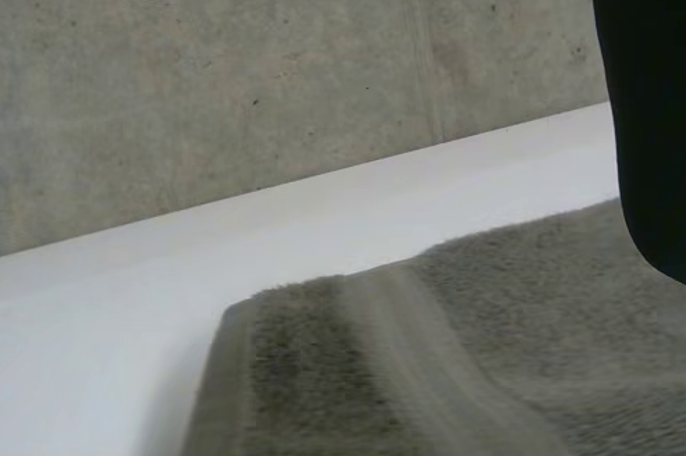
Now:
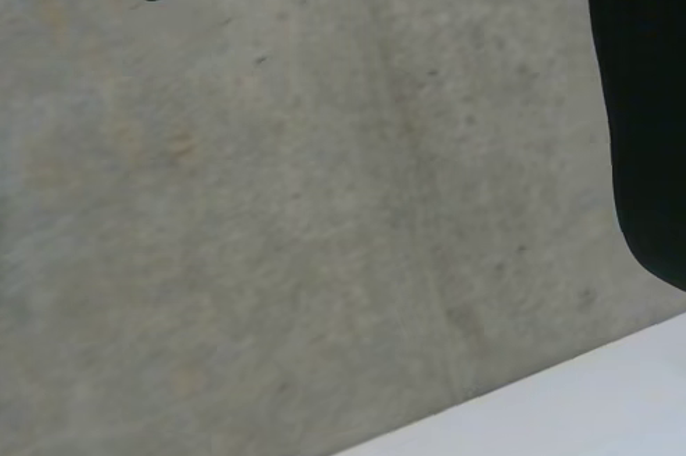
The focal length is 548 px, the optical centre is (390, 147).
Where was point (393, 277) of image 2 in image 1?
[379, 1]
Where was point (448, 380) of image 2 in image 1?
[430, 119]
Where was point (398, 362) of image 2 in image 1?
[380, 93]
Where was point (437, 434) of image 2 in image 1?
[416, 160]
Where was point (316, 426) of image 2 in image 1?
[291, 147]
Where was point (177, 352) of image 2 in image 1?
[143, 50]
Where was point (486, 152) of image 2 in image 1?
out of view
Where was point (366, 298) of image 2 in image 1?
[349, 20]
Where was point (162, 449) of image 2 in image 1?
[128, 151]
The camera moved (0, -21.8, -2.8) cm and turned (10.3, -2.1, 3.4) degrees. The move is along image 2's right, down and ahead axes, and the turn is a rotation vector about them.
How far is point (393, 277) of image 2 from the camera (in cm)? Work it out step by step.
Match in image 1: (379, 1)
Lens distortion: small
Corrected for the turn = (379, 1) rotated by (-10.3, 2.1, -3.4) degrees = (394, 103)
Shift in y = 103 - 277 = -174 px
Pixels from centre = 103 - 147 = -44 px
Depth = (focal length × move down - pixels from centre × move ahead) / shift = (548 × (-21.8) - (-44) × (-2.8)) / (-174) = (-11946.4 - 123.2) / (-174) = -12069.6 / (-174) = 69.4 cm
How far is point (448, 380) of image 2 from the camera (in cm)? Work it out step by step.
Match in image 1: (430, 119)
Lens distortion: small
Corrected for the turn = (430, 119) rotated by (-10.3, 2.1, -3.4) degrees = (452, 215)
Shift in y = 215 - 380 = -165 px
Pixels from centre = 215 - 147 = 68 px
Depth = (focal length × move down - pixels from centre × move ahead) / shift = (548 × (-21.8) - 68 × (-2.8)) / (-165) = (-11946.4 - (-190.4)) / (-165) = -11756 / (-165) = 71.2 cm
